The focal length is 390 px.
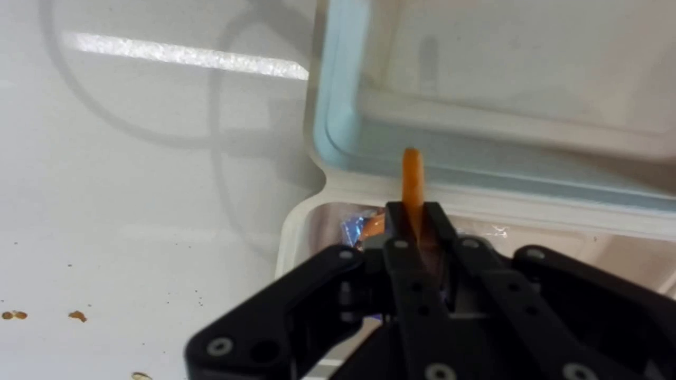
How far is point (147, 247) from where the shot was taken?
25.7cm

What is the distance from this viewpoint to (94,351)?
321mm

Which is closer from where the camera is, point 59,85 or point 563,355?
point 563,355

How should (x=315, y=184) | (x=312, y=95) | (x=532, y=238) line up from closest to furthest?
(x=312, y=95) → (x=315, y=184) → (x=532, y=238)

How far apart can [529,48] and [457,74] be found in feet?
0.114

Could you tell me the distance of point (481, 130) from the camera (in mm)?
203

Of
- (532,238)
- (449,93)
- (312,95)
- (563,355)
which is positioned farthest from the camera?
(532,238)

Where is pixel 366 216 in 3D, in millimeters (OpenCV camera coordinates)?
(14, 14, 219)

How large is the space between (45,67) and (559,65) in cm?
25.0

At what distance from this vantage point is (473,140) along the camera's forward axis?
20.3 cm

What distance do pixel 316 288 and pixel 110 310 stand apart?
0.854 ft

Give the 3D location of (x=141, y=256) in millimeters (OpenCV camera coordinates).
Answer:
(-134, 44, 261)

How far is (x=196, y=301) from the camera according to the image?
29.0cm

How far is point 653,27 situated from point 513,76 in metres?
0.065

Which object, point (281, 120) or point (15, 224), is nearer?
point (281, 120)

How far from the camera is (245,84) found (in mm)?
196

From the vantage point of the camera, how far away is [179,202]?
23.7 centimetres

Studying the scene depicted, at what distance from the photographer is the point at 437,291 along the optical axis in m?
0.097

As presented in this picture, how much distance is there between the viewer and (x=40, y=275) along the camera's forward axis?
270 mm

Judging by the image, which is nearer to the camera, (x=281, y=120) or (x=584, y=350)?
(x=584, y=350)

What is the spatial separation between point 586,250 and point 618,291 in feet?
0.625

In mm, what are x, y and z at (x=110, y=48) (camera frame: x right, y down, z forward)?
(-110, -68, 185)

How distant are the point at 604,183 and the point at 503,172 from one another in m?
0.055
